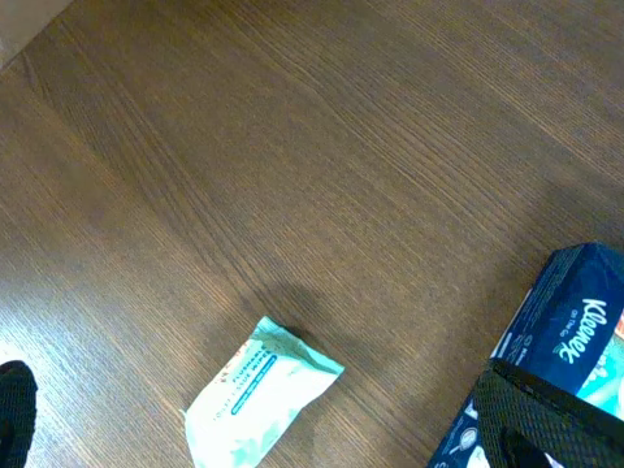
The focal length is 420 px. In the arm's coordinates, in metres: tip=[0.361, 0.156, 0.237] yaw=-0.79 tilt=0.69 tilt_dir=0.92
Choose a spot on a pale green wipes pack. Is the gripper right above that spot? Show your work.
Pale green wipes pack: pixel (277, 375)
Going straight down, the gripper lands at: (302, 349)
Offset right in the image ≈ -0.017 m
Offset up in the image ≈ -0.017 m
Image right, in the arm's axes = (cos(yaw), sin(yaw)) = (cos(-0.79), sin(-0.79)) = (0.704, -0.710)
Image up, in the arm's axes = (-sin(yaw), cos(yaw)) = (0.710, 0.704)
Move = offset right × image right + offset up × image up = -0.017 × (0.704, -0.710) + (-0.017) × (0.710, 0.704) = (-0.024, 0.000) m
New position = tip + move = (0.361, 0.156) + (-0.024, 0.000) = (0.337, 0.156) m
Length of the move = √((-0.024)² + 0.000²) = 0.024 m
Lined up (within 0.02 m)? 0.024 ≥ 0.02, so no
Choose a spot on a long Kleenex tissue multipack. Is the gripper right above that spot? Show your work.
Long Kleenex tissue multipack: pixel (596, 336)
Going straight down, the gripper lands at: (302, 349)
Offset right in the image ≈ 0.182 m
Offset up in the image ≈ 0.011 m
Image right, in the arm's axes = (cos(yaw), sin(yaw)) = (cos(-0.79), sin(-0.79)) = (0.704, -0.710)
Image up, in the arm's axes = (-sin(yaw), cos(yaw)) = (0.710, 0.704)
Move = offset right × image right + offset up × image up = 0.182 × (0.704, -0.710) + 0.011 × (0.710, 0.704) = (0.136, -0.121) m
New position = tip + move = (0.361, 0.156) + (0.136, -0.121) = (0.497, 0.035) m
Length of the move = √(0.136² + (-0.121)²) = 0.182 m
Lined up (within 0.02 m)? 0.182 ≥ 0.02, so no
